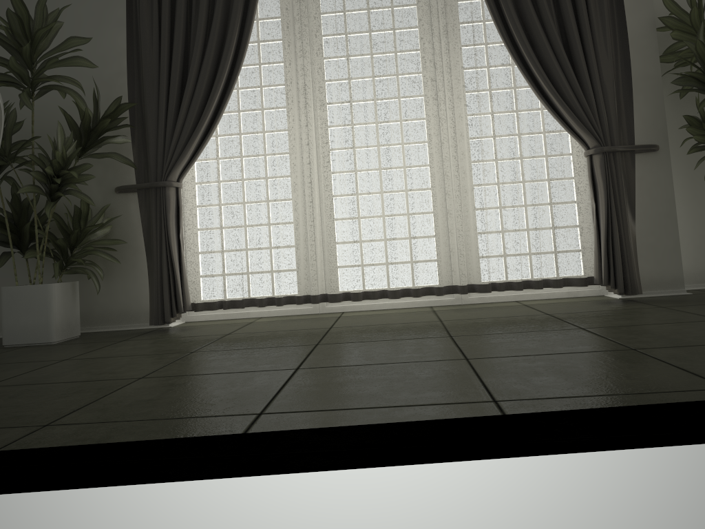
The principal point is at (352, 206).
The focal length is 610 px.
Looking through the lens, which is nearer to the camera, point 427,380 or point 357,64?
point 427,380

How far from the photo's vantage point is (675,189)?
425 centimetres

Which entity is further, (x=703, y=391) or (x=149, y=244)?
(x=149, y=244)

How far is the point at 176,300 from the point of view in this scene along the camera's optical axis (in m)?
3.87

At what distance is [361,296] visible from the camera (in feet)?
12.9

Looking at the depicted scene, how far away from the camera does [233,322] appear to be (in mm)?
4146

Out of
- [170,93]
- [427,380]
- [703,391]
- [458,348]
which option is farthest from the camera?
[170,93]

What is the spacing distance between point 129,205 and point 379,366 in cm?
267

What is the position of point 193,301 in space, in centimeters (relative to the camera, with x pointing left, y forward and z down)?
(107, 410, 64)

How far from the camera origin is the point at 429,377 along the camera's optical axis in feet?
6.30

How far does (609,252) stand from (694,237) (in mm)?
1031

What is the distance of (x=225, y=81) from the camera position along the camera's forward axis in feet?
13.0

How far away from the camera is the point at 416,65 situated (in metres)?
4.10

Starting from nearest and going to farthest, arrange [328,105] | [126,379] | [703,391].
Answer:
[703,391], [126,379], [328,105]

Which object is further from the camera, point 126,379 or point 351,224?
point 351,224

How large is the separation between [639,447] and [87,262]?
3719 millimetres

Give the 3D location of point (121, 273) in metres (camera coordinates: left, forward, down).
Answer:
(1.58, 4.16, 0.45)

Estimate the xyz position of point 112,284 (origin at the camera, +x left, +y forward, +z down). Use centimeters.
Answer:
(164, 416, 53)

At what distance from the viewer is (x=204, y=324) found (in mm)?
4141

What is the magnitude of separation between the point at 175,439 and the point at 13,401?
0.62 m

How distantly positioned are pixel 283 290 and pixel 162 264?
798 millimetres

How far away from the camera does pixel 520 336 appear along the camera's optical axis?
2.62 m

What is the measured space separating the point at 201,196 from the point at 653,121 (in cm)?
304
